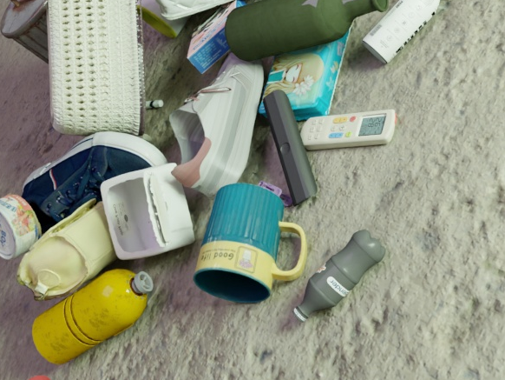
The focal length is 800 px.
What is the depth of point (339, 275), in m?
0.763
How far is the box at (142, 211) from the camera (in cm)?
95.4
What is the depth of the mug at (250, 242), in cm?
86.1
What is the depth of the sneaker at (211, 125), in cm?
100.4
